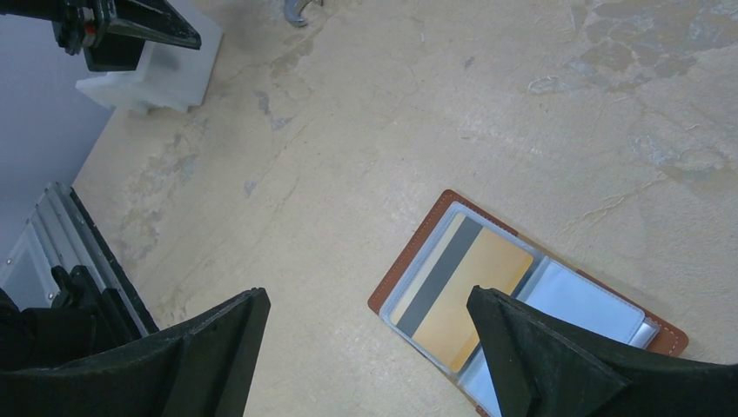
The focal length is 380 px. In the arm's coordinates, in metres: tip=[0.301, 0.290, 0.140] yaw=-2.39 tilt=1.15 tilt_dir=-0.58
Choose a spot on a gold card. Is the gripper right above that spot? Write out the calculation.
Gold card: at (475, 258)
Going straight down, the gripper lands at: (452, 295)
Gap right in the image ≈ 0.016 m
Gap up in the image ≈ 0.022 m
Image right, in the arm's axes = (cos(yaw), sin(yaw)) = (cos(-2.39), sin(-2.39)) = (-0.731, -0.683)
Image up, in the arm's axes = (-sin(yaw), cos(yaw)) = (0.683, -0.731)
Move = gap right × image right + gap up × image up = 0.016 × (-0.731, -0.683) + 0.022 × (0.683, -0.731) = (0.003, -0.027) m
Target = tip + move = (0.301, 0.290) + (0.003, -0.027) = (0.304, 0.263) m
Length of the move = √(0.003² + (-0.027)²) = 0.027 m
Lined up (within 0.02 m)? 0.027 ≥ 0.02, so no
